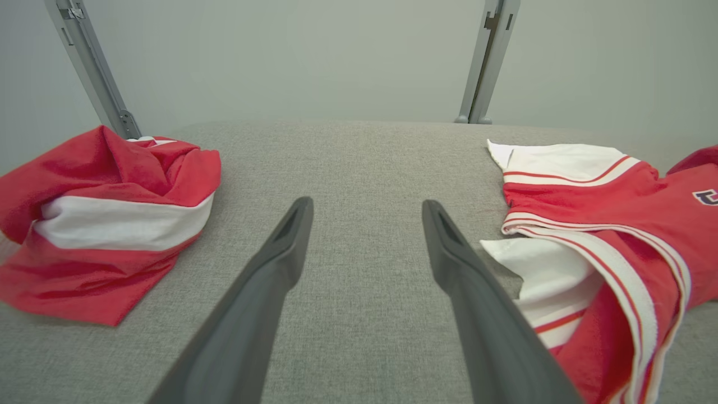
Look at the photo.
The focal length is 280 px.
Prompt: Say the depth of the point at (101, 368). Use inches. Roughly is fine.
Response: 6 in from the camera.

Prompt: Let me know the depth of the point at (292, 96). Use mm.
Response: I'd say 757 mm.

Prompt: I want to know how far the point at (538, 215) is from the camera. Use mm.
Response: About 224 mm.

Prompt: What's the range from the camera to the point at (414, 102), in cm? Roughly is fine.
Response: 77 cm, roughly.

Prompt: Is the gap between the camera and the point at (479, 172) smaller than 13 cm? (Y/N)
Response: N.

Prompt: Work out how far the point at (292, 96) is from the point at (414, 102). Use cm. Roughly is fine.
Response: About 34 cm apart.

